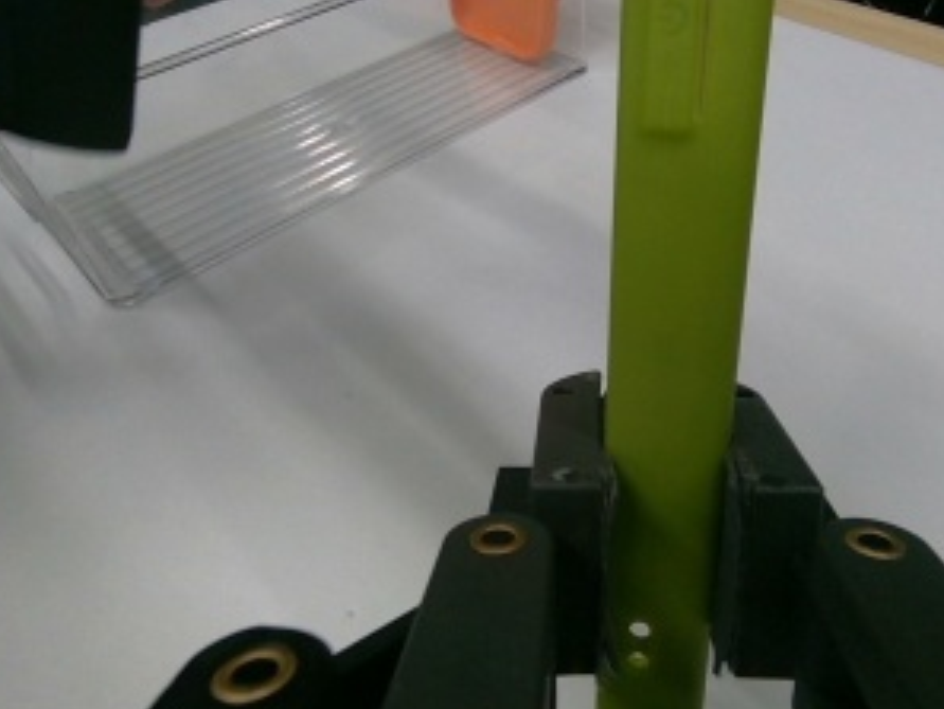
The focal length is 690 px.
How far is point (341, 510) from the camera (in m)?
0.196
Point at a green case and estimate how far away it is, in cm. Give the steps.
Location: (691, 236)
Edges: (608, 374), (735, 380)
Span in the image = sqrt((735 - 608)^2 + (380 - 374)^2) = 127 px
Physical span ≈ 1.5 cm
Depth = focal length * physical span / span in the image = 690 * 1.5 / 127 = 8.1 cm
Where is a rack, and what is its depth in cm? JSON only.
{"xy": [287, 154], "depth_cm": 32.1}
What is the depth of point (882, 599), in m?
0.060
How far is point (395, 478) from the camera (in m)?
0.202
